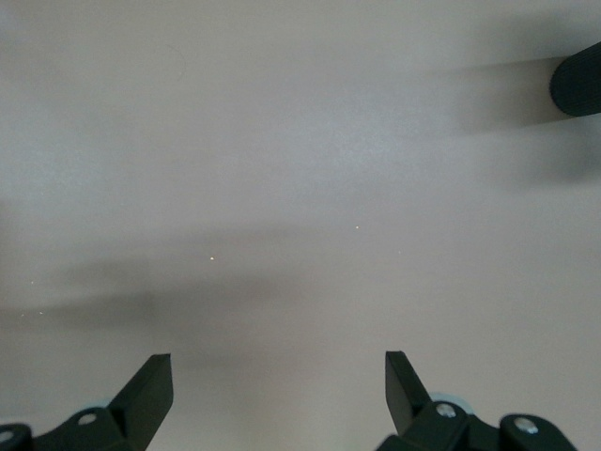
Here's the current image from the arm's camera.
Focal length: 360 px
The estimated depth of the surface at (507, 370) from the camera is 0.629 meters.
The distance from the camera to the surface at (30, 34) is 0.566 meters.
As the crow flies, the surface at (30, 34) to the surface at (208, 349) is 0.583 meters.
The surface at (113, 371) lies at a distance from the surface at (507, 370) of about 0.692 meters.
